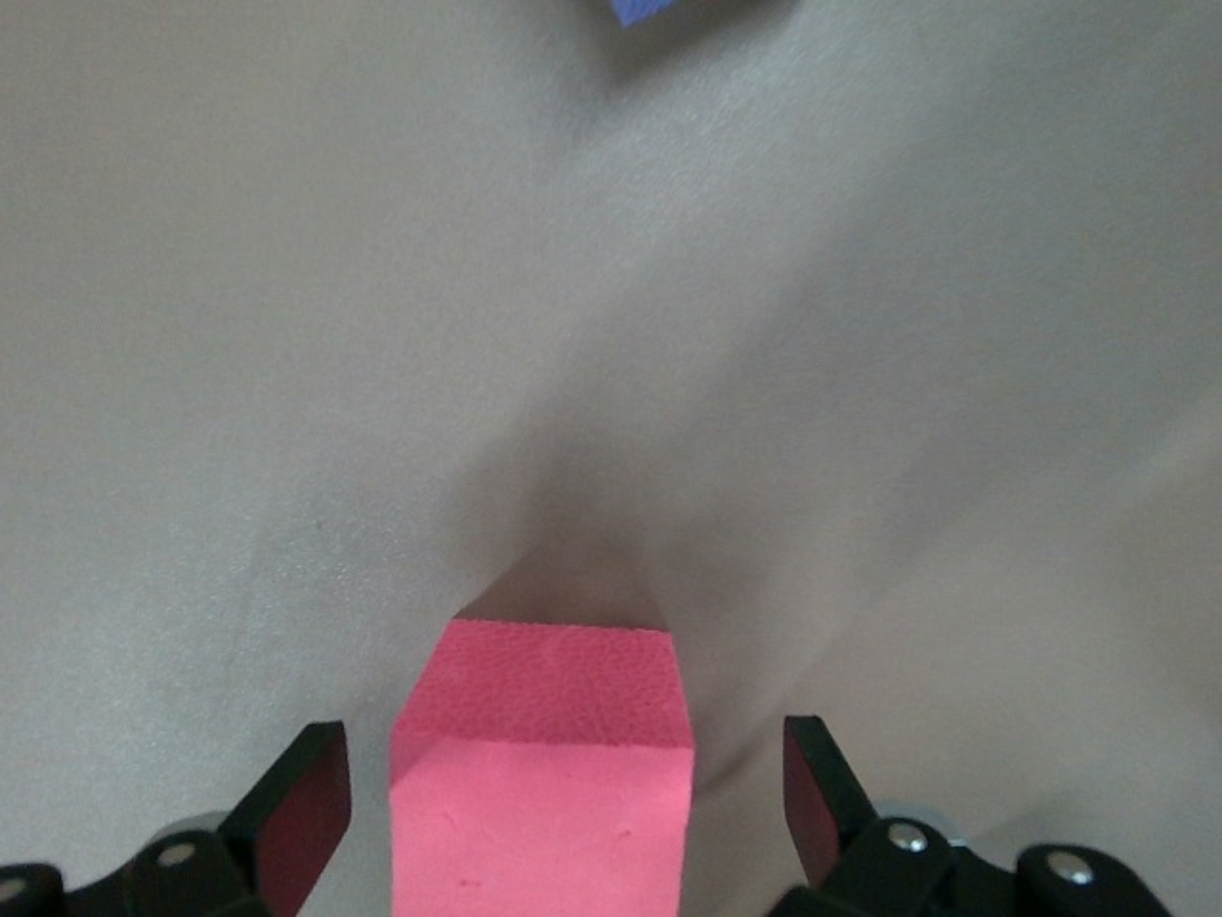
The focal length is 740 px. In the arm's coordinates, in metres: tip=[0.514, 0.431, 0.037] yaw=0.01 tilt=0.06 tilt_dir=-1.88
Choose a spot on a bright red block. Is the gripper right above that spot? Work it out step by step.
Bright red block: at (539, 767)
Going straight down, the gripper lands at: (566, 730)
Offset right in the image ≈ -0.003 m
Offset up in the image ≈ 0.006 m (as if seen from straight overhead; perspective puts the point's pixel below the landing spot)
Image right, in the arm's axes = (cos(yaw), sin(yaw)) = (cos(0.01), sin(0.01)) = (1.000, 0.010)
Image up, in the arm's axes = (-sin(yaw), cos(yaw)) = (-0.010, 1.000)
Move = offset right · image right + offset up · image up = -0.003 · (1.000, 0.010) + 0.006 · (-0.010, 1.000) = (-0.003, 0.006) m
Goal = tip + move = (0.514, 0.431) + (-0.003, 0.006) = (0.511, 0.437) m
Length of the move = √((-0.003)² + 0.006²) = 0.007 m
Lined up (within 0.02 m)? 0.007 < 0.02, so yes
